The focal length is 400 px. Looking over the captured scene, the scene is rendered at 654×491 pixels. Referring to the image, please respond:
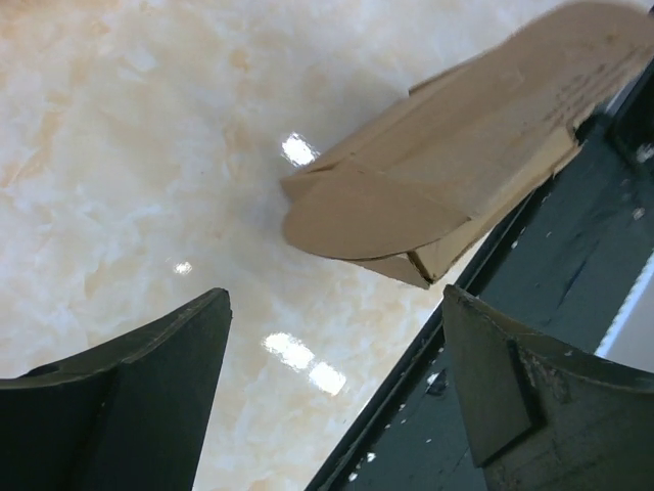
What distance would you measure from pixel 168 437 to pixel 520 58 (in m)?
0.187

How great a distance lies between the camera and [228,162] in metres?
0.243

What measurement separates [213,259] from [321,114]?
0.116 meters

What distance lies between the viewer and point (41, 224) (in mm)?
212

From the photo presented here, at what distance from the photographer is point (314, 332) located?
0.842 feet

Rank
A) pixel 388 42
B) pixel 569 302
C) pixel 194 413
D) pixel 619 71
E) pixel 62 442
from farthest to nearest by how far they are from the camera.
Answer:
pixel 569 302
pixel 388 42
pixel 619 71
pixel 194 413
pixel 62 442

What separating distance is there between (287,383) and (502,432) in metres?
0.175

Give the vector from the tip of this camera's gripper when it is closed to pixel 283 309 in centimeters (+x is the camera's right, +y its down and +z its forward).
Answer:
(-3.2, 2.1, 10.2)

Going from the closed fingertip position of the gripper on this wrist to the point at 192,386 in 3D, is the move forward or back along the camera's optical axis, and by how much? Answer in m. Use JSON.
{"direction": "back", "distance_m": 0.038}

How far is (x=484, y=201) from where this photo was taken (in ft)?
0.400

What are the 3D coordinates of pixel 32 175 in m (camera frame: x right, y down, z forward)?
(-0.161, -0.038, 0.211)

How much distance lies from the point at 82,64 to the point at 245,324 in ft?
0.569

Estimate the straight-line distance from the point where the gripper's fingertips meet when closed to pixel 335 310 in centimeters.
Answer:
11.5

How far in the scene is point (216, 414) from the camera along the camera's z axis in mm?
237

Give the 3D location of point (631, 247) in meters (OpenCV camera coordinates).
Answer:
(0.253, 0.001, 0.335)

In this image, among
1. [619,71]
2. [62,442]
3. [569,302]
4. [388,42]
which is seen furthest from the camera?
[569,302]

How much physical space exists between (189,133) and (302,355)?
15.3 cm

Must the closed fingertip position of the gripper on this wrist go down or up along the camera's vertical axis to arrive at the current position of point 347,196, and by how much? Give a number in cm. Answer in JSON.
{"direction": "up", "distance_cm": 3.7}

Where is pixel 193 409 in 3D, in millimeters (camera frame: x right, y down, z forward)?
(-39, 46, 112)

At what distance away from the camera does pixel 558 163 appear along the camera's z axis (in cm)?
19.2

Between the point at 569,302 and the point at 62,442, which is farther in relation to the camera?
the point at 569,302

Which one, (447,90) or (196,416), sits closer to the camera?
(196,416)

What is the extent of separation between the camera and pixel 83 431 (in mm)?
65

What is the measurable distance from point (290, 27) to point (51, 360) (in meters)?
0.242

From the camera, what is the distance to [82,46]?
22.0 cm

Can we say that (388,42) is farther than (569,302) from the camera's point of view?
No

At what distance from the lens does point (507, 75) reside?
0.162 m
